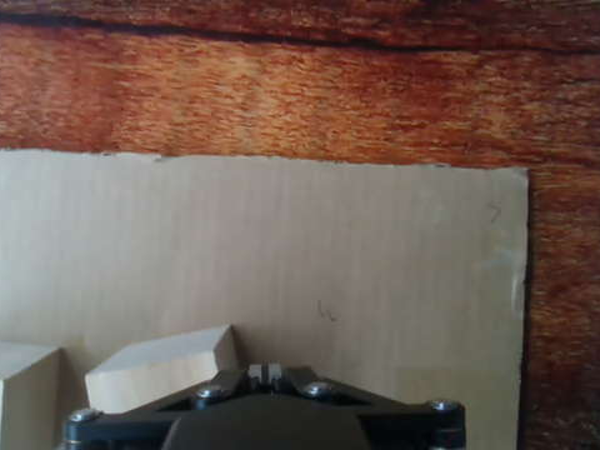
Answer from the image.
Estimate the camera's range to pixel <501, 356>.
I'd estimate 30.5 cm.
Which has the lower depth value, pixel <193, 378> or pixel <400, 426>?
Going with pixel <400, 426>.
Could you estimate how far pixel <549, 303> is from the camera?
That's 30.8 cm.
In this picture, how far from the camera is pixel <330, 139>?
31.0 cm.
In the actual world, pixel <400, 426> is how far from pixel <501, 356>?
It's about 19.4 cm.
Checking: how far is pixel <165, 36> from my camera right now?
Looks like 30.9 cm.
Please give distance of pixel <193, 378> from pixel <493, 99>.
roughly 21.1 cm
